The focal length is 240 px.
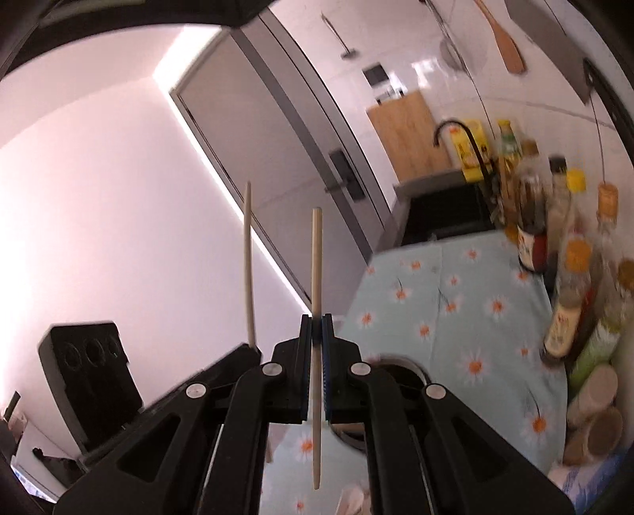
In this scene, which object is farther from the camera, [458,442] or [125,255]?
[125,255]

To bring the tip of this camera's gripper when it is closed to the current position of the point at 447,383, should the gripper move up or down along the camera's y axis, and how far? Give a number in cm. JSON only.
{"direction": "down", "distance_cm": 15.5}

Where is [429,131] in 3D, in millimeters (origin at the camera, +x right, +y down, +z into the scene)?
(473, -541, 814)

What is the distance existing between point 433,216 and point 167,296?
144.0 centimetres

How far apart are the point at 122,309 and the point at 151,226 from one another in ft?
1.646

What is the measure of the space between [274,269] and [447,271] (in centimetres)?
144.8

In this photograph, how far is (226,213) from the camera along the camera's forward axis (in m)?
1.567

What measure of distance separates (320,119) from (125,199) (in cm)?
114.5

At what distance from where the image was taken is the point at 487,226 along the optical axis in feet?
1.804

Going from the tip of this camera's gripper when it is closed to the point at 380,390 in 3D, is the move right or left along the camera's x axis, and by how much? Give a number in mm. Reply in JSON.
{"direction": "right", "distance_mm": 21}

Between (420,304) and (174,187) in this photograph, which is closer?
(420,304)

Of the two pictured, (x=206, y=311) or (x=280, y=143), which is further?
(x=206, y=311)

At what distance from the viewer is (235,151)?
1326 millimetres

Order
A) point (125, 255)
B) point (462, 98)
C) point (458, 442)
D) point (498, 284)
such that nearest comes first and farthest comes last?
point (458, 442) → point (498, 284) → point (462, 98) → point (125, 255)

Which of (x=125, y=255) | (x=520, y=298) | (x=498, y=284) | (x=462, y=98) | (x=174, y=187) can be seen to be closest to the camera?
(x=520, y=298)

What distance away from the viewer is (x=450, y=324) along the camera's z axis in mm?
400

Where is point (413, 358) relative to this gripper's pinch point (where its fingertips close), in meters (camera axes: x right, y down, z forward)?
(0.177, 0.134, 0.258)

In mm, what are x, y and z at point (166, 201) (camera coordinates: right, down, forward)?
(-892, -373, 1240)

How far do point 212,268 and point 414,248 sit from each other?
4.023 ft

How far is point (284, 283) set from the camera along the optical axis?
1884 mm

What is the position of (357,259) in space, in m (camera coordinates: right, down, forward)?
(0.264, -0.024, 1.469)

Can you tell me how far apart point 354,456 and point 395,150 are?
1057 mm

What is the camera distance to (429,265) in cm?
56.9

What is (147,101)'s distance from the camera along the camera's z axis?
1.083 meters

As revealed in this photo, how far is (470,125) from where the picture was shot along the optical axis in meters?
0.690

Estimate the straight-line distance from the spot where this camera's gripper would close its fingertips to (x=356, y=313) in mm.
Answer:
461

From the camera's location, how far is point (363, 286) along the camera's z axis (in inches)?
25.54
